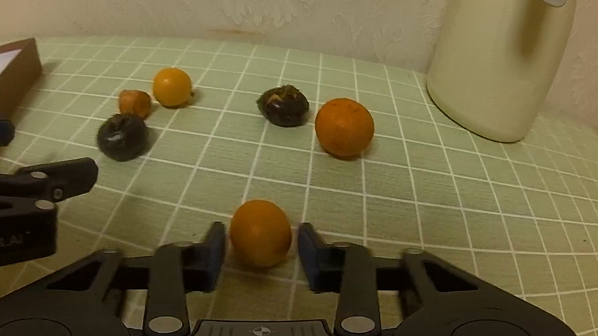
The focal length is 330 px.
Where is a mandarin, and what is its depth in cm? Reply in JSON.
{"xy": [344, 122], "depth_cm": 21.6}
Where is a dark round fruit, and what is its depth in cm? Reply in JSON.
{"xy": [121, 138], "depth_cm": 21.3}
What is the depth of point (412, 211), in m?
0.20
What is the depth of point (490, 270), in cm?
16.1
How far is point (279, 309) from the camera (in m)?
0.15
